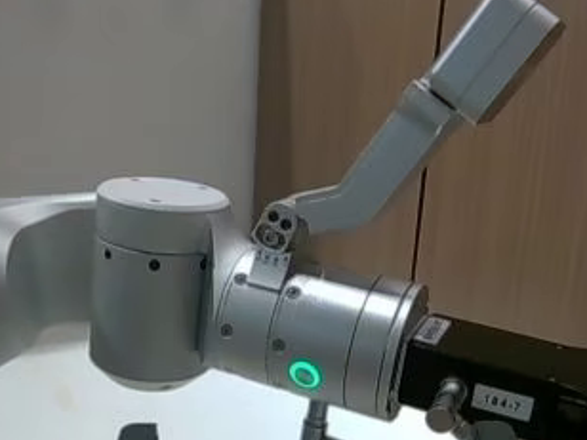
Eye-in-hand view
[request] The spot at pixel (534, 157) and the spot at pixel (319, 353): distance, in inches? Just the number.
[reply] 12.7
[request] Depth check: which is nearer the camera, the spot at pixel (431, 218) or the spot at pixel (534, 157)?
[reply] spot at pixel (534, 157)
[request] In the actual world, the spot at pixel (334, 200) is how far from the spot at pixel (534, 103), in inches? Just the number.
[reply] 11.7
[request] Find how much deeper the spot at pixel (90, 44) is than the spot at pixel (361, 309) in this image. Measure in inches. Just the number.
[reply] 21.4
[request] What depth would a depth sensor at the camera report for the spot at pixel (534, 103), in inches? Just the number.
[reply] 21.4
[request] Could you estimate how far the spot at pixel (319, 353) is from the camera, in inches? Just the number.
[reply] 11.1
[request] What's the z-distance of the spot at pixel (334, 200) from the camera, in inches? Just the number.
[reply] 11.8
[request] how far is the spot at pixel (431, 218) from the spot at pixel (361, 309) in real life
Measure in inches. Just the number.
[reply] 15.2
